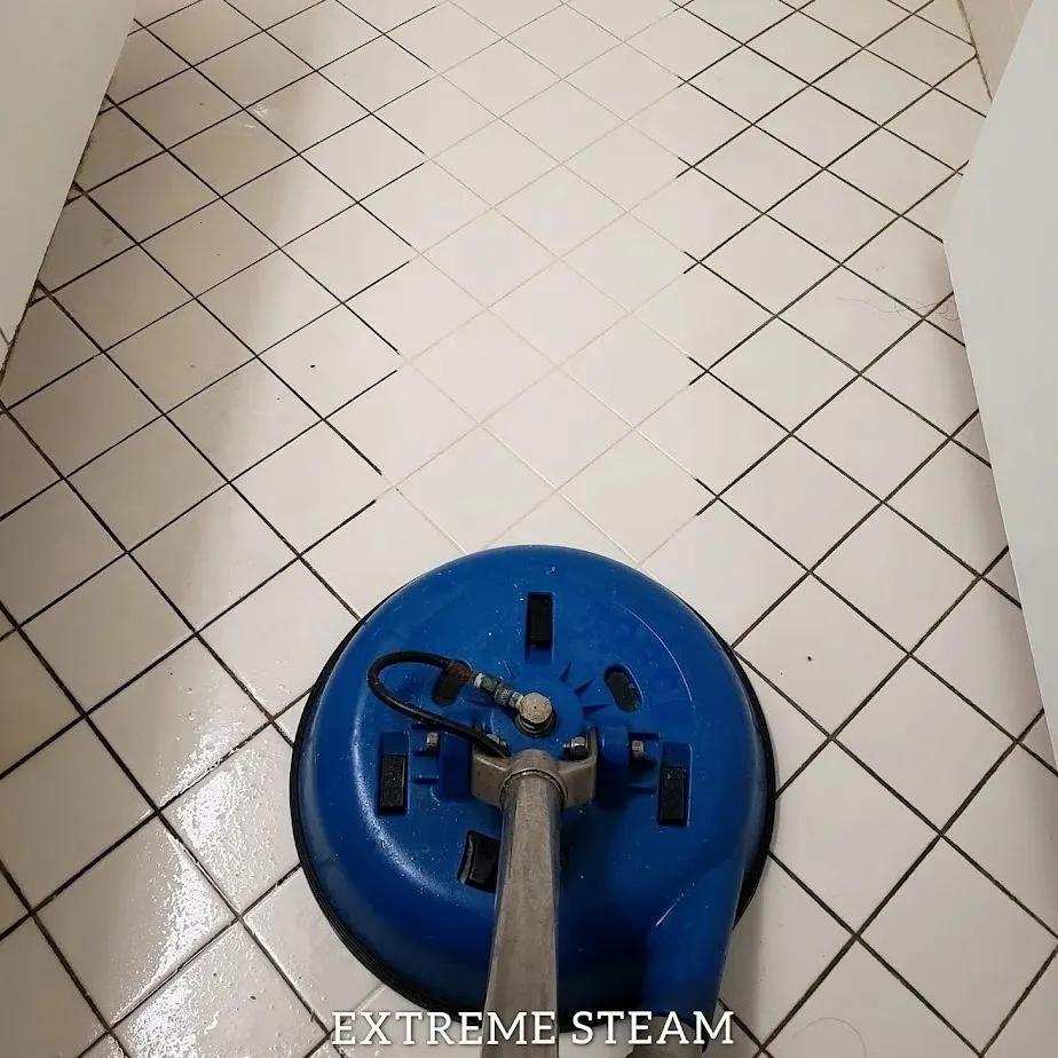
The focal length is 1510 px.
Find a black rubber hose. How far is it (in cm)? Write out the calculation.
Pixel: (426, 712)
Edge pixels: (376, 658), (508, 756)
Size in the image = sqrt((508 - 376)^2 + (756 - 658)^2) = 164 px
Physical size: about 10.1 cm
Distance = focal length * physical size / size in the image = 1510 * 10.1 / 164 = 93.0 cm
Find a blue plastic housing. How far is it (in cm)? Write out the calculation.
Pixel: (607, 842)
Edge pixels: (298, 739), (768, 831)
Size in the image = sqrt((768 - 298)^2 + (831 - 739)^2) = 479 px
Physical size: about 30.9 cm
Distance = focal length * physical size / size in the image = 1510 * 30.9 / 479 = 97.4 cm
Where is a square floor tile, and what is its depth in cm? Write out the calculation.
Pixel: (137, 914)
Edge pixels: (80, 980), (188, 857)
Size in the image = sqrt((188 - 80)^2 + (980 - 857)^2) = 164 px
Physical size: about 11.2 cm
Distance = focal length * physical size / size in the image = 1510 * 11.2 / 164 = 103.1 cm
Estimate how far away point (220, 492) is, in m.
1.22
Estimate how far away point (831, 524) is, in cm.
120.8
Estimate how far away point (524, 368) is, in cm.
129.7
